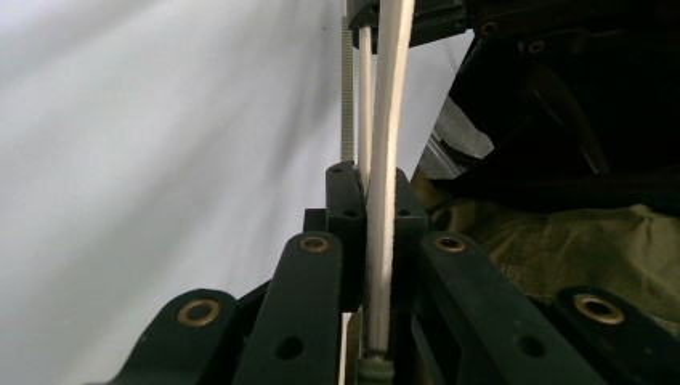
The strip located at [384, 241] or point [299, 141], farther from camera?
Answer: Point [299, 141]
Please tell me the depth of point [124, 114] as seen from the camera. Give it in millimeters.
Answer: 159 mm
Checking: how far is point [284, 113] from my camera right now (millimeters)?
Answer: 216 mm
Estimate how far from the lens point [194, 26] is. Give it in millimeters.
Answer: 191 mm
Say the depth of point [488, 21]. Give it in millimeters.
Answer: 131 mm
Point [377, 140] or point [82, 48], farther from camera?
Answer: Point [82, 48]
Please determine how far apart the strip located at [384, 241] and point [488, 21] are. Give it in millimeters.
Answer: 104 mm
